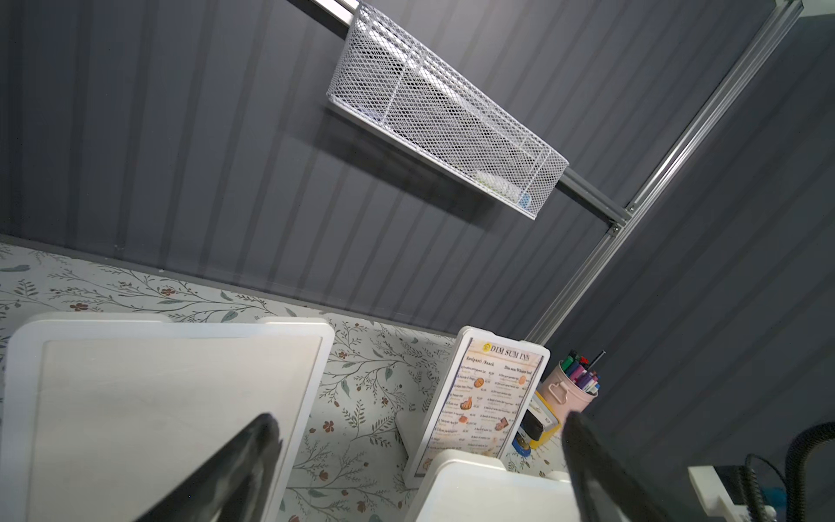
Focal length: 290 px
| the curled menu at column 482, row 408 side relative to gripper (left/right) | right |
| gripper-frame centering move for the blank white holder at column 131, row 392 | 0.161 m to the left and 0.048 m down |
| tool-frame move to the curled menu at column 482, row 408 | 0.092 m to the right, 0.269 m down and 0.215 m forward |
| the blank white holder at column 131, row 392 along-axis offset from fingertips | 0.053 m |
